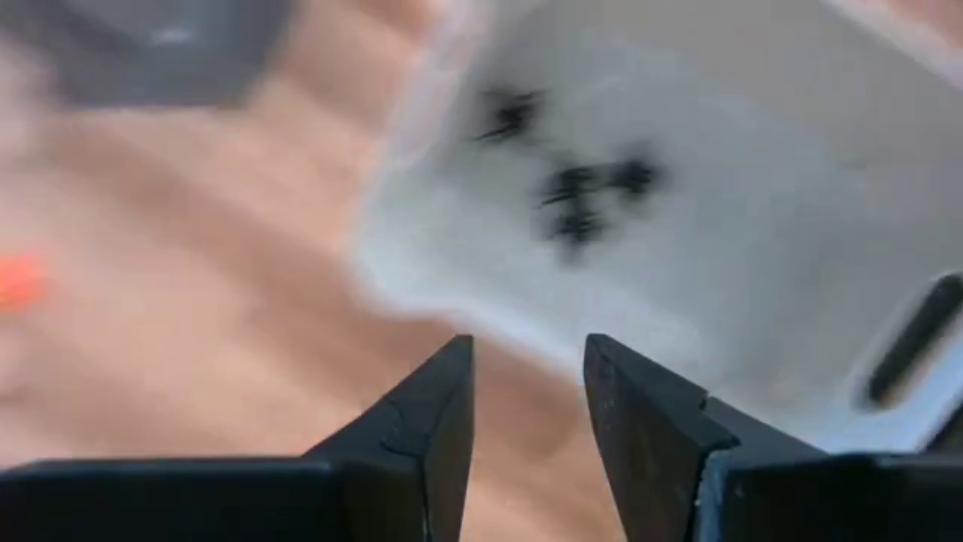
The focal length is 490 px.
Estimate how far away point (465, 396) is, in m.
0.084
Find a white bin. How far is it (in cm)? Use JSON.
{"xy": [757, 279], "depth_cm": 23.1}
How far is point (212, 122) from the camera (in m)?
0.219
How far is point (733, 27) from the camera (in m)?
0.209
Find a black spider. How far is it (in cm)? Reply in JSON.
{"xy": [516, 106], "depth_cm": 21.5}
